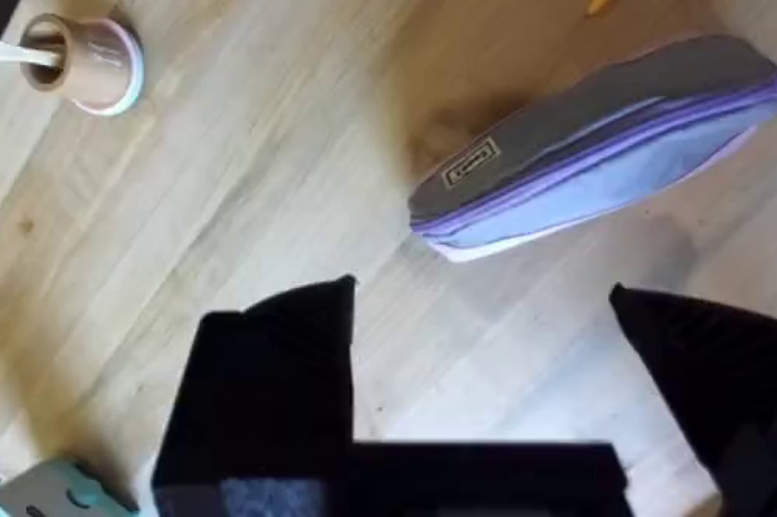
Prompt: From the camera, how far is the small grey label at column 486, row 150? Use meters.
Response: 0.339 meters.

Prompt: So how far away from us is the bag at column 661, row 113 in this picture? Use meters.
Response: 0.292 meters.

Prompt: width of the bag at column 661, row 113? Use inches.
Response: 2.9 inches.

